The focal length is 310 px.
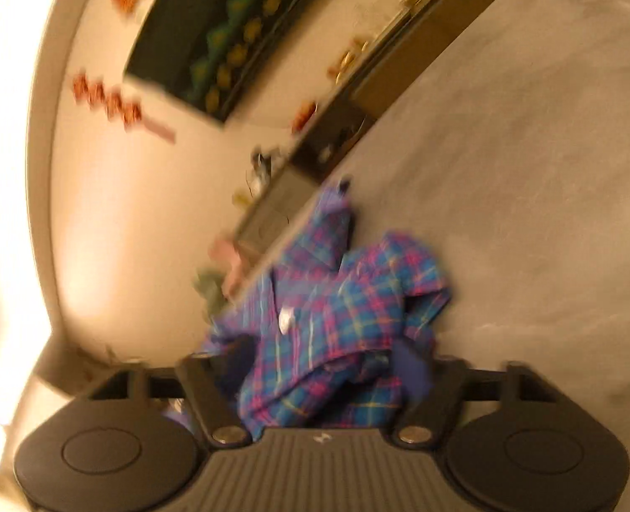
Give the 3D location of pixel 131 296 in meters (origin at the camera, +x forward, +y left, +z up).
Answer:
(2.914, 1.976, -0.405)

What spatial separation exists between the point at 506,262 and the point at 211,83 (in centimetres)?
191.9

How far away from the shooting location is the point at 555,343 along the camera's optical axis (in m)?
0.107

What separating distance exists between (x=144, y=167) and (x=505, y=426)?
8.037ft

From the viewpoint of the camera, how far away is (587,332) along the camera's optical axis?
9.5 centimetres

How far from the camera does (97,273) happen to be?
2727 mm

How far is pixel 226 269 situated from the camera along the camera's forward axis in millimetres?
2639

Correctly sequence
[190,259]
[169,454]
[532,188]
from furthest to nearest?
1. [190,259]
2. [532,188]
3. [169,454]

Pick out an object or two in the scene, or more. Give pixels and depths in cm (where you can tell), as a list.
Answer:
- shirt [343,313]
- table [531,195]: 16.2 cm

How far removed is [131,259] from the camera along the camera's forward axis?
258.1 centimetres

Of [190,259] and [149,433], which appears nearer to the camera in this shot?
[149,433]

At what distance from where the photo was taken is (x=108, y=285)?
2.834m

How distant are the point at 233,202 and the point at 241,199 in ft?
0.232

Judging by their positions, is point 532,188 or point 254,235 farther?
point 254,235

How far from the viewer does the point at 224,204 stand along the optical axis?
7.335 feet

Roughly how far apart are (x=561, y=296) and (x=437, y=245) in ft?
0.384

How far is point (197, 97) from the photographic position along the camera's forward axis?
165.0 cm

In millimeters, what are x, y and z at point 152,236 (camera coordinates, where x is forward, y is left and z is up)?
(2401, 1386, 184)
